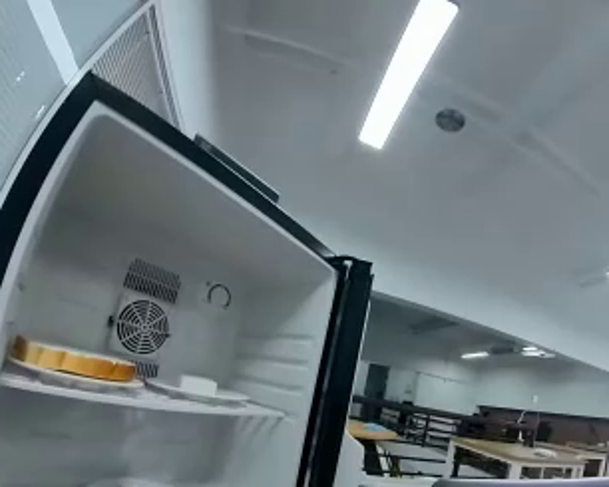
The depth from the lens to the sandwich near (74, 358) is 0.267 m.
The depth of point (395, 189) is 3.338 m.
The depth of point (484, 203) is 3.288 m.
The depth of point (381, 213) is 3.398 m.
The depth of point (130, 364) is 0.325 m.
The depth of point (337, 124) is 3.021 m.
